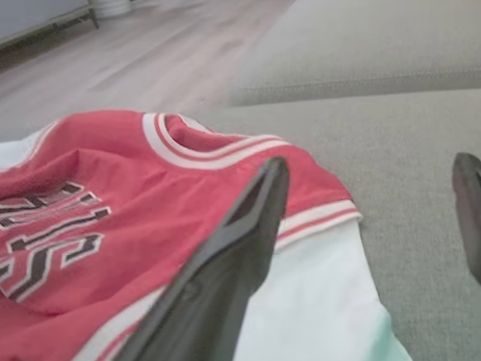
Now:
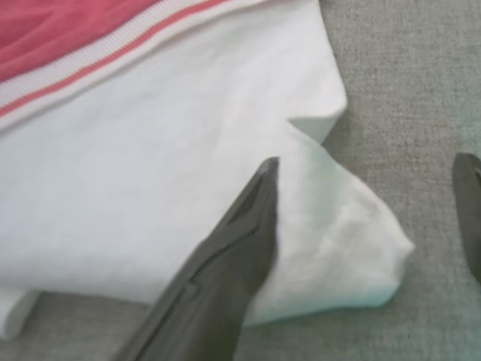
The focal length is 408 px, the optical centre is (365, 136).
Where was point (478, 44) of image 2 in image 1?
[451, 261]
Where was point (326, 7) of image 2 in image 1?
[363, 230]
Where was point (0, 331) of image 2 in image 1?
out of view
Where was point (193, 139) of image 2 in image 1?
[292, 316]
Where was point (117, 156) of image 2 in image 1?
[250, 324]
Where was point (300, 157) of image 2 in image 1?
[352, 330]
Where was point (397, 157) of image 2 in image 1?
[405, 332]
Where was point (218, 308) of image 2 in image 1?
on the gripper
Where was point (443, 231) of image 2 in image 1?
out of view
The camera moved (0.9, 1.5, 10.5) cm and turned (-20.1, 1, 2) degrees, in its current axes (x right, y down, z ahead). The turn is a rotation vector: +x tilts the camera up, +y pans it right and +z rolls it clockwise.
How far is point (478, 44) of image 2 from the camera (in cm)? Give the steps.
In image 1: (451, 261)
Lens distortion: small
Without the rotation = (451, 261) rotated by (20.1, -1, -2) degrees = (442, 111)
Shift in y = 111 - 44 = 67 px
Pixels from centre = 111 - 136 = -25 px
Depth = (focal length * move down - pixels from centre * move ahead) / shift = (408 * 1.5 - (-25) * 10.5) / 67 = (612 - (-262.5)) / 67 = 874.5 / 67 = 13.1 cm
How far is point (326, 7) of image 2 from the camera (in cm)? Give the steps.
In image 1: (363, 230)
Lens distortion: small
Without the rotation = (363, 230) rotated by (20.1, -1, -2) degrees = (357, 85)
Shift in y = 85 - 7 = 78 px
Pixels from centre = 85 - 136 = -51 px
Depth = (focal length * move down - pixels from centre * move ahead) / shift = (408 * 1.5 - (-51) * 10.5) / 78 = (612 - (-535.5)) / 78 = 1147.5 / 78 = 14.7 cm
